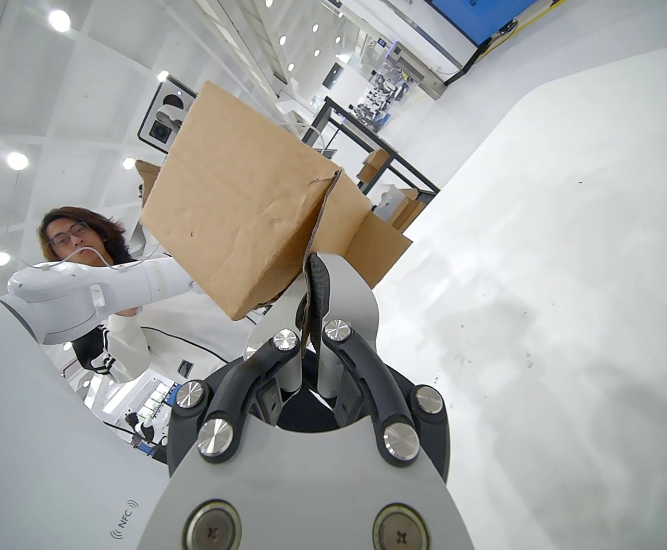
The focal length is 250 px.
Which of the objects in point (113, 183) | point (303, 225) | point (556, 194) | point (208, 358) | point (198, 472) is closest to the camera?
point (198, 472)

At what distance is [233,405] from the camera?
6.6cm

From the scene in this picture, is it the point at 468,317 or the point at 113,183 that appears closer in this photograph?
the point at 468,317

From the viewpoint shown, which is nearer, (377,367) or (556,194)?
(377,367)

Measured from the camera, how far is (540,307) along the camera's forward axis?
207mm

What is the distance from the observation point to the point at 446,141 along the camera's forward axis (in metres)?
2.508

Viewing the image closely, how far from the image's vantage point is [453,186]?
476 millimetres

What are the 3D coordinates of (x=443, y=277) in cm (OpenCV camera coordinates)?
(18.4, 0.3, 35.0)

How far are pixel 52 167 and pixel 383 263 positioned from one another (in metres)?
4.760

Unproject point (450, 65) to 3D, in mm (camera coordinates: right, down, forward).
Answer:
(1952, -2976, 3263)

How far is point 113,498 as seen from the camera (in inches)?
9.91

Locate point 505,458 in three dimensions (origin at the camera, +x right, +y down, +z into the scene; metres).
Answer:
(0.140, 0.130, 0.170)

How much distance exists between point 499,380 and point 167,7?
16.503 feet

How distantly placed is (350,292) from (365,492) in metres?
0.059

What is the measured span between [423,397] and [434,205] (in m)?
0.512

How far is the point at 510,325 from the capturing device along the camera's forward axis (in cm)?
22.3

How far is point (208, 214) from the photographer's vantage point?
0.118 m

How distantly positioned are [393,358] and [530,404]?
0.611 feet

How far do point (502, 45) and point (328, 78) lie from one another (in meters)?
3.349

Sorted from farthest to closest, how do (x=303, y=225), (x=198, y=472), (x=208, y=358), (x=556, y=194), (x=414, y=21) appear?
1. (x=414, y=21)
2. (x=208, y=358)
3. (x=556, y=194)
4. (x=303, y=225)
5. (x=198, y=472)

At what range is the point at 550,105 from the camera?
1.086ft

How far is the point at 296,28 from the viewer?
15.308 feet

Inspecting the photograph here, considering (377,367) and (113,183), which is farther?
(113,183)
